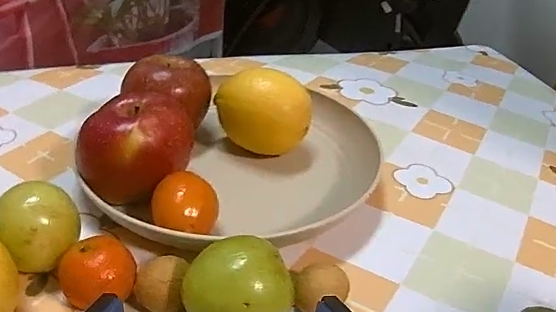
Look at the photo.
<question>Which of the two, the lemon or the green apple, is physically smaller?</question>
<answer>the green apple</answer>
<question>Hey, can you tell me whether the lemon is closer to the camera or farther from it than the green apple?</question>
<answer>farther</answer>
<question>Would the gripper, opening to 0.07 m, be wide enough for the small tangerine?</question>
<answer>yes</answer>
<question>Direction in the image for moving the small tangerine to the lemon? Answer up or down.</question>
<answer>up</answer>
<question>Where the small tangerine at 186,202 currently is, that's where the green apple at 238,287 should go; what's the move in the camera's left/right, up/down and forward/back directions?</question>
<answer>0.024 m to the left, then 0.033 m up, then 0.052 m forward</answer>
